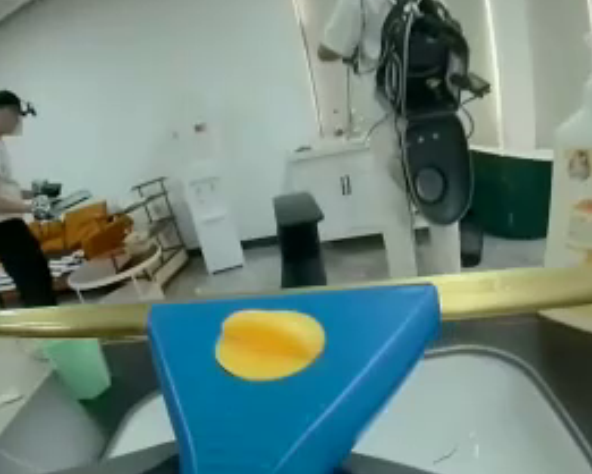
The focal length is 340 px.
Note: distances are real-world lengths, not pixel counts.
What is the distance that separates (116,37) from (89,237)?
70.25 inches

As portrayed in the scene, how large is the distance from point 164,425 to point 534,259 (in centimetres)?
253.0

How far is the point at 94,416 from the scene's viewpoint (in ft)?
1.099

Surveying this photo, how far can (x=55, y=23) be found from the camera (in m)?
2.495

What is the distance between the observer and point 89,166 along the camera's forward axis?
2.926 metres

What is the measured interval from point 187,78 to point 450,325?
2.962 metres

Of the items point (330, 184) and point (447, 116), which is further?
point (330, 184)

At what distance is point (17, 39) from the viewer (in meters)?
2.504

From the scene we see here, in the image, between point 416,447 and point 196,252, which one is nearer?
point 416,447

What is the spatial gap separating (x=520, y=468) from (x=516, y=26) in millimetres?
3444

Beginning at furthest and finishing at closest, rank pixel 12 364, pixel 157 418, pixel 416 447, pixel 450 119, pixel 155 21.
pixel 155 21 > pixel 12 364 > pixel 450 119 > pixel 157 418 > pixel 416 447

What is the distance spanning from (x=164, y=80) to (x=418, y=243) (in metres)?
2.495

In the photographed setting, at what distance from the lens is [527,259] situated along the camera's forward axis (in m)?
2.155

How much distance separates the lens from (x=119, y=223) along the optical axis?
2791mm

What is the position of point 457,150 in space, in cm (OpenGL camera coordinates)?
(62.2, 33.7, -128.3)

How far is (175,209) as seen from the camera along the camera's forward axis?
10.107 feet

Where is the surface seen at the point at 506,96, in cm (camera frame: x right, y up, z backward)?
(181.4, 122.1, -269.8)

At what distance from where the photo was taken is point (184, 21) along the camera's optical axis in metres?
2.580

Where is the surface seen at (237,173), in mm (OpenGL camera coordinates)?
(-514, 569, -3001)

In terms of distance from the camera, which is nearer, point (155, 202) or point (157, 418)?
point (157, 418)

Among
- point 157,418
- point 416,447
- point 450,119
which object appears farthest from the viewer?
point 450,119

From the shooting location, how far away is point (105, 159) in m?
2.911

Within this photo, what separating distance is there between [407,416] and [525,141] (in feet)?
10.789
